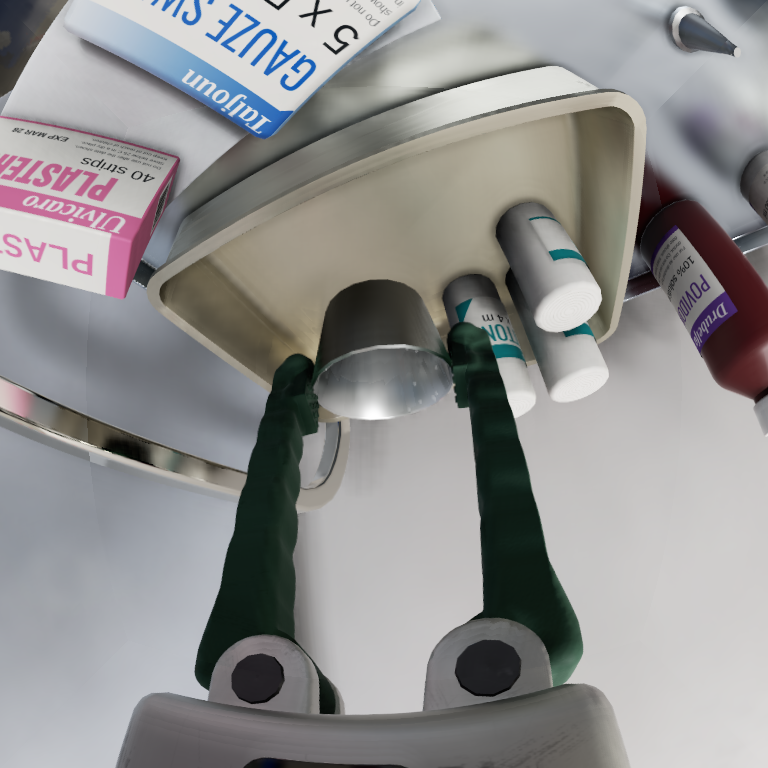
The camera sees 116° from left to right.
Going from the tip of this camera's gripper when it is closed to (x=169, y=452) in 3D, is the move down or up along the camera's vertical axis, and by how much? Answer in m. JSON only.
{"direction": "down", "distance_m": 0.049}

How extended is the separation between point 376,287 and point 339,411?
6.2cm

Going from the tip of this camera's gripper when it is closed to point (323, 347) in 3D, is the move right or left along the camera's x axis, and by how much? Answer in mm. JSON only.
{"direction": "left", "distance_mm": 24}

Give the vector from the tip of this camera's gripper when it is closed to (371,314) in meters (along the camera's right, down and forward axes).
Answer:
(-0.004, -0.019, -0.023)

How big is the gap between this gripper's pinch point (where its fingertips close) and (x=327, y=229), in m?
0.100

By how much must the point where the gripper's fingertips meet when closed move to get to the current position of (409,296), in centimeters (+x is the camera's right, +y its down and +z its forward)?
(1.2, -2.9, -0.9)

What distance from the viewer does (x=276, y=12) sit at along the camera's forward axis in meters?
0.062

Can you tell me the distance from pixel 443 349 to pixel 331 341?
0.151 feet

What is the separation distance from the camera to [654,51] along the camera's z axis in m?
0.111

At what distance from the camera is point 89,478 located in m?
0.214

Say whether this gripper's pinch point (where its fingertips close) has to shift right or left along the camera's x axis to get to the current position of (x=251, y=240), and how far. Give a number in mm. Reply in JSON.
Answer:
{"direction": "left", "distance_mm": 81}

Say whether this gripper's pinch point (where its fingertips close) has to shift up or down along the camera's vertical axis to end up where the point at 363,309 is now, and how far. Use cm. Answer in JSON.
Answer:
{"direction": "up", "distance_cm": 2.1}

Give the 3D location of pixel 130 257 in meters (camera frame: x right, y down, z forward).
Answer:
(-0.072, -0.036, 0.086)

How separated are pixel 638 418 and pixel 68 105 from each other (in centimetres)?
41.2

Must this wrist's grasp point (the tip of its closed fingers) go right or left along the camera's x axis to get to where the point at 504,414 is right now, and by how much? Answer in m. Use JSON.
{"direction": "right", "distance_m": 0.034}

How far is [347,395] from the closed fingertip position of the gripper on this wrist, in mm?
28

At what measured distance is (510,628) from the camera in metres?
0.046

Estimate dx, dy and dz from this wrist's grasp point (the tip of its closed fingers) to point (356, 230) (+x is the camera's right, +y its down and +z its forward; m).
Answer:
(-0.016, -0.085, 0.045)

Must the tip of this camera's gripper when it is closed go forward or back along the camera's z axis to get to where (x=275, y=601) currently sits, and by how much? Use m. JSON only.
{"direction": "back", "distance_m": 0.110}

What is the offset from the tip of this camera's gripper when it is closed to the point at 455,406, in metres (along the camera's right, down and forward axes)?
(0.073, 0.032, 0.205)
